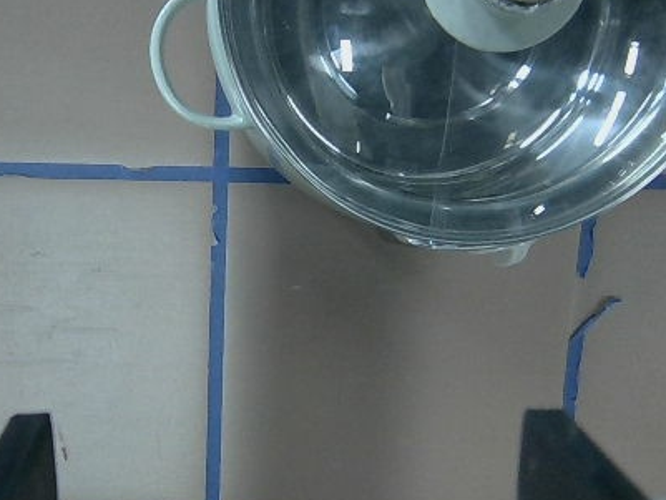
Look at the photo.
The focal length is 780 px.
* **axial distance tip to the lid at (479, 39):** 18.1cm
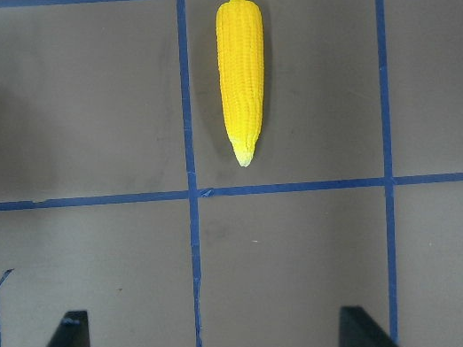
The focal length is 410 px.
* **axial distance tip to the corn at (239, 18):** 30.3cm
